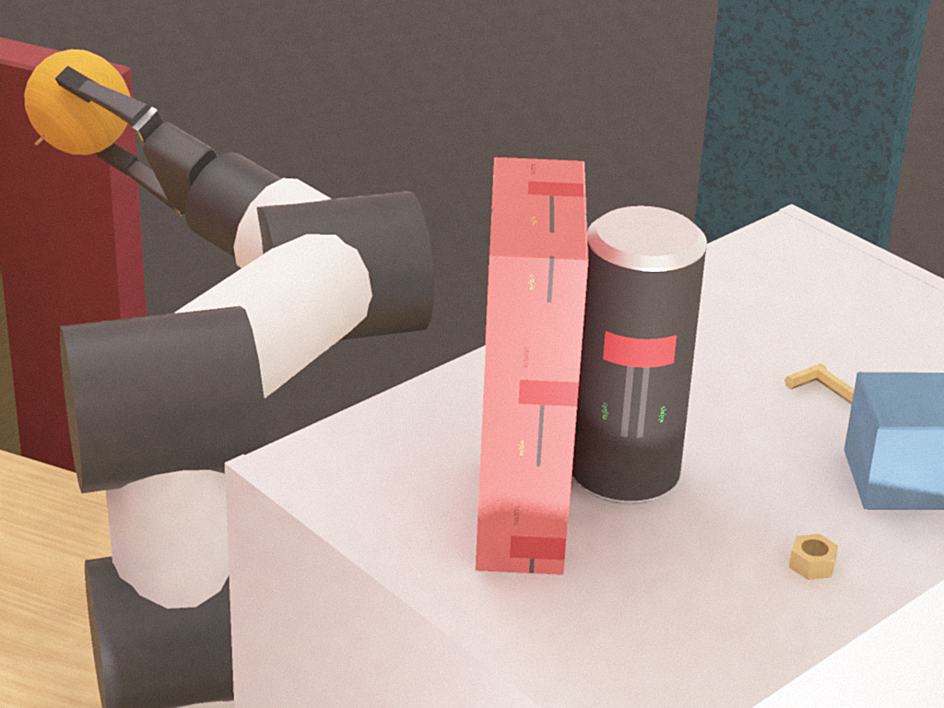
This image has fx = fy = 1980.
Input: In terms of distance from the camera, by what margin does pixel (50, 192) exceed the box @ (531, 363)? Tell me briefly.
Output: The difference in camera distance, pixel (50, 192) minus the box @ (531, 363), is 155.4 cm.
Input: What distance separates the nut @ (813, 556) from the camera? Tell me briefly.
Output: Relative to the camera, the nut @ (813, 556) sits at a depth of 88.3 cm.
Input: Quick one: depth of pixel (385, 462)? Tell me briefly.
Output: Looking through the camera, pixel (385, 462) is about 94.9 cm away.
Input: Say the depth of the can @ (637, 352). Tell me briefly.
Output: Looking through the camera, the can @ (637, 352) is about 87.7 cm away.
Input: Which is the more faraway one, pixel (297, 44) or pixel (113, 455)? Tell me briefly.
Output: Of the two, pixel (297, 44) and pixel (113, 455), the farther is pixel (297, 44).
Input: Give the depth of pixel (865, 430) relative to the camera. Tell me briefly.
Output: The camera is separated from pixel (865, 430) by 92.7 cm.
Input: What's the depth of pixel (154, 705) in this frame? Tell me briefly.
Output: Pixel (154, 705) is at a depth of 123.2 cm.
